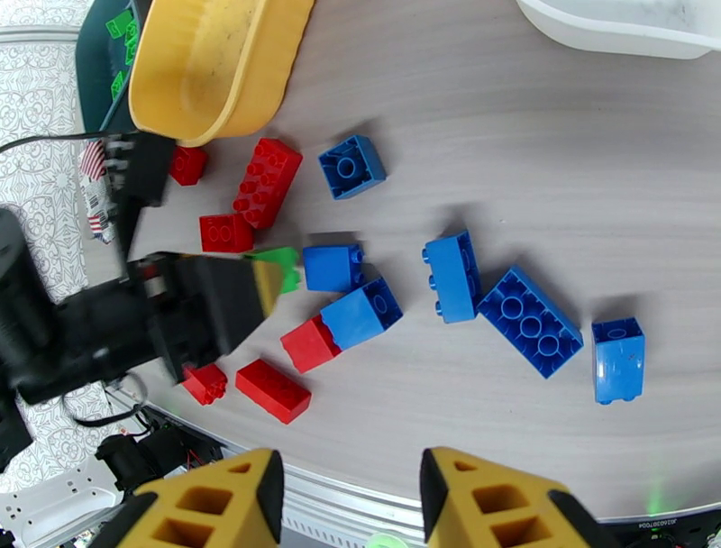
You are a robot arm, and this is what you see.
**Question:** To grab the blue lego at pixel (x=619, y=339) from the side while staying clear of the square blue brick at pixel (x=361, y=315), approach from its left or right side, camera's view?
**Answer:** right

**Question:** If crop_x is updated from the blue lego at pixel (x=619, y=339)'s center x to the square blue brick at pixel (x=361, y=315)'s center x, does the crop move toward the right or left?
**Answer:** left

